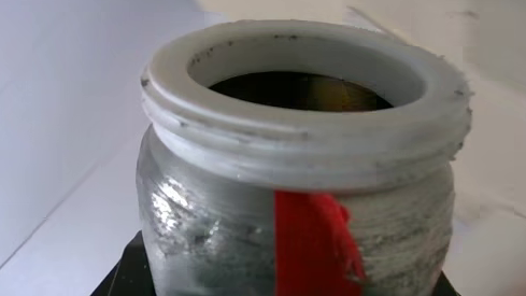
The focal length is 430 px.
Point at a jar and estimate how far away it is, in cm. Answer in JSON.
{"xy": [221, 157], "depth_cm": 5.2}
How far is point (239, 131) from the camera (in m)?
0.050
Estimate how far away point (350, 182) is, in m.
0.052
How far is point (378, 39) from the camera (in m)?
0.064
